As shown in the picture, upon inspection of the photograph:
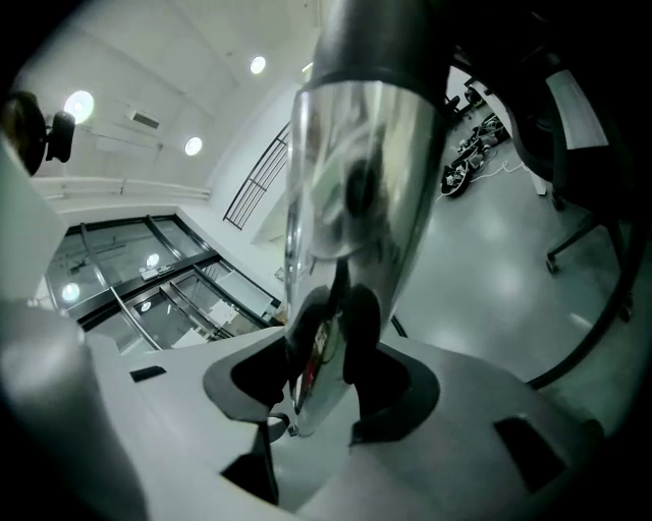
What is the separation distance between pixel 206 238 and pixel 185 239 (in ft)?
1.98

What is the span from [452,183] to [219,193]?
6133 mm

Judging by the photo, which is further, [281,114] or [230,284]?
[281,114]

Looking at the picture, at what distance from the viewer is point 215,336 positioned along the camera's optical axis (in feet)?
6.82

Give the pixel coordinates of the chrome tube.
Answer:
(357,173)

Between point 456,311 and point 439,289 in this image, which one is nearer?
point 456,311

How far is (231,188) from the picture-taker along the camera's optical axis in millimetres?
4590

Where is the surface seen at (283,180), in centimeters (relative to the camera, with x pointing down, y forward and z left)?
(-227.4, 440.4, 114.0)

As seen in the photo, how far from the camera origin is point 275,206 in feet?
15.45

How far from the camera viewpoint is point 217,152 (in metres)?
4.08

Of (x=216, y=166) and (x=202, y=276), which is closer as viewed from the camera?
(x=202, y=276)

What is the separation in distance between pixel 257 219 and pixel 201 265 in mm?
2273

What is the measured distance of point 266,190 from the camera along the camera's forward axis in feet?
14.88

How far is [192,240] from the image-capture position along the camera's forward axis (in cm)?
357.9

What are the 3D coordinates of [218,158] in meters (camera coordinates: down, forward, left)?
(-3.351, 4.256, 3.548)

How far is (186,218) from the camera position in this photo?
353.5cm

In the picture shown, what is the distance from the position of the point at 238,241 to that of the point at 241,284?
4.977 ft

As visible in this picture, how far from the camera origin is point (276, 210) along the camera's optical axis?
5.09 m
